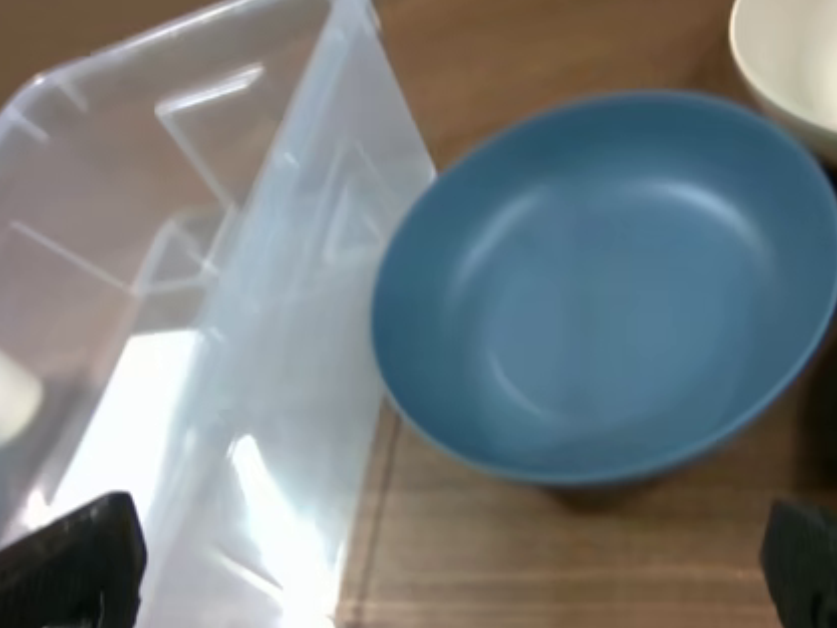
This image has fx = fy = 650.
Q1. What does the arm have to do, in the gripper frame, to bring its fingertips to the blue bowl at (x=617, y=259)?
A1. Right 0.072 m; down 0.052 m; forward 0.231 m.

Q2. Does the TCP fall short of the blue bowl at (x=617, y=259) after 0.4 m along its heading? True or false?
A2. False.

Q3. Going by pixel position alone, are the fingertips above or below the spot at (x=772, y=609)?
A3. Above.

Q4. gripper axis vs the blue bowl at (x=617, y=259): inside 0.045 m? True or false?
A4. False.

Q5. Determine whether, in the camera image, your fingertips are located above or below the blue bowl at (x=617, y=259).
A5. Below.

